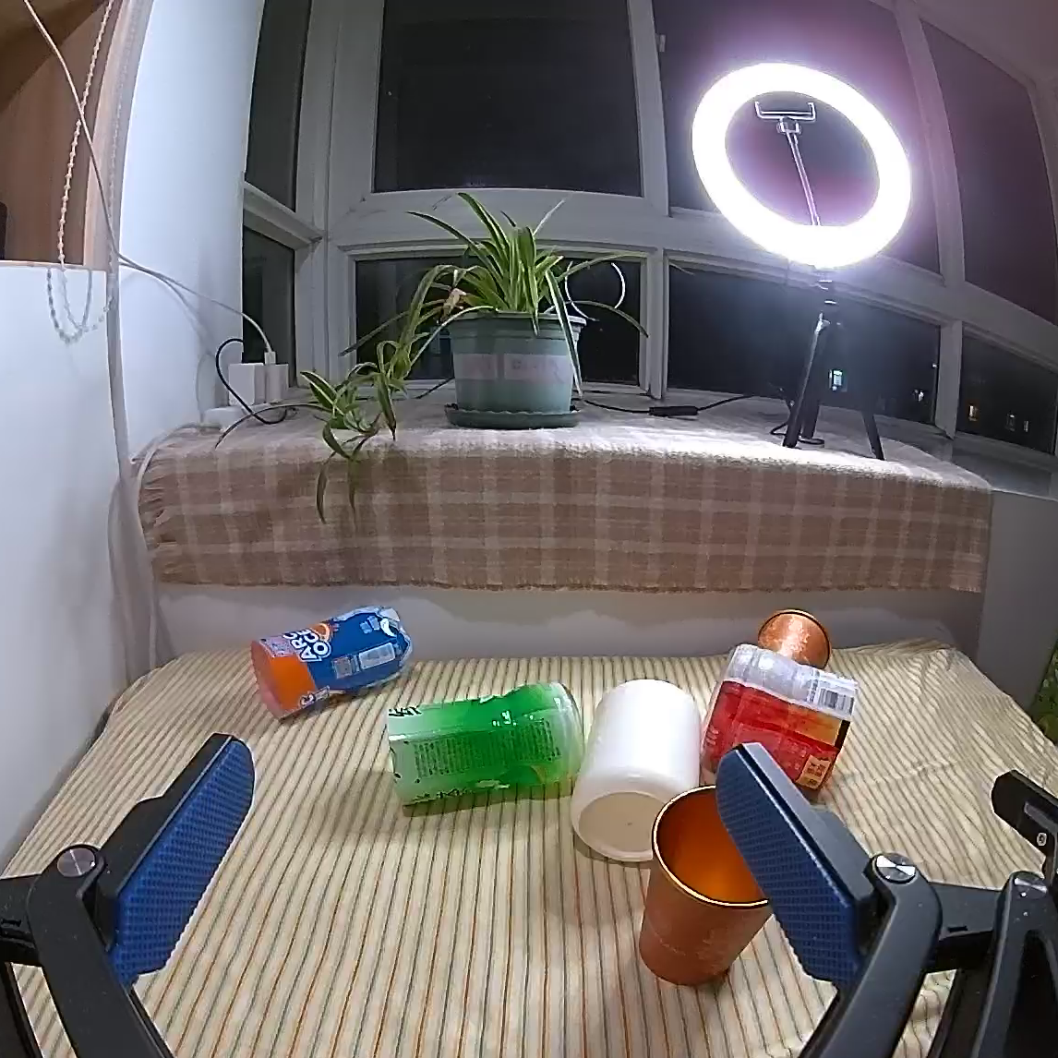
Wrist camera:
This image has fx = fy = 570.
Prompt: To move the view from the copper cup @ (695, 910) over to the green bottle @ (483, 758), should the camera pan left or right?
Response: Left.

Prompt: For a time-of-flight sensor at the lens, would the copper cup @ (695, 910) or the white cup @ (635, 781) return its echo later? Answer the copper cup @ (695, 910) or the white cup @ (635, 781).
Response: The white cup.

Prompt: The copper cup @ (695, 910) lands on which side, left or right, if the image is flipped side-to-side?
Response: Left.

